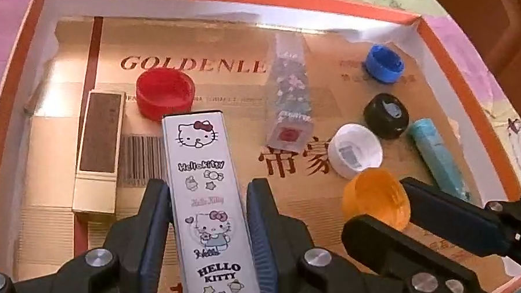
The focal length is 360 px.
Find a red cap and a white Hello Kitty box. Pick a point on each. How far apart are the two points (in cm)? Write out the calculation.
Red cap: at (162, 90), depth ~ 18.3 cm
White Hello Kitty box: at (214, 250), depth ~ 10.8 cm
Difference across the image ~ 5.9 cm
Depth difference = 18.3 - 10.8 = 7.5 cm
Total distance = sqrt(difference across the image**2 + depth difference**2) = sqrt(5.9**2 + 7.5**2) = 9.5 cm
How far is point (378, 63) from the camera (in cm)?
24.7
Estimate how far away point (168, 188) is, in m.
0.120
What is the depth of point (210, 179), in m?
0.123
